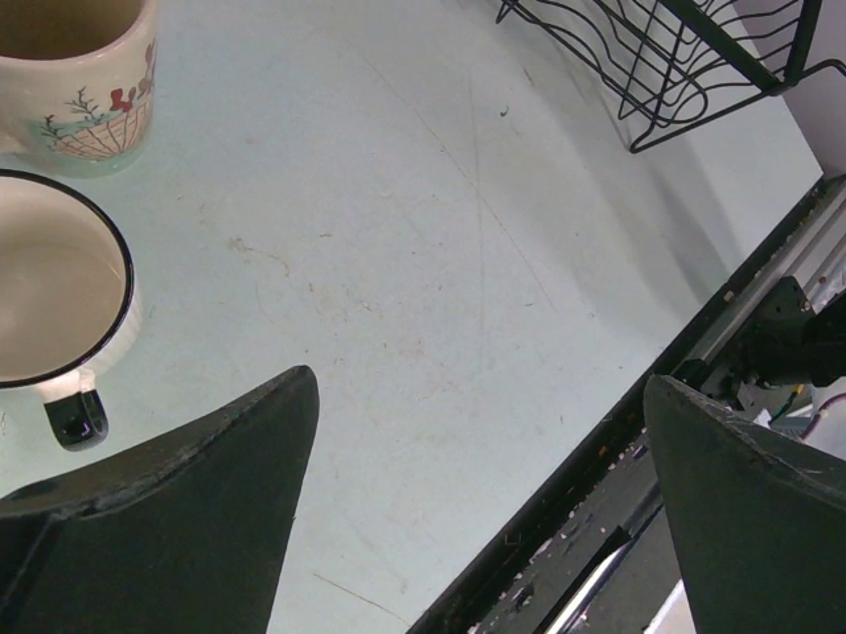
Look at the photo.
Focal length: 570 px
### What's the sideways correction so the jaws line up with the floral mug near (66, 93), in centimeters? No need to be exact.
left 16 centimeters

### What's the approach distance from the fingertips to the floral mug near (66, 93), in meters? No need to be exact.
0.13 meters

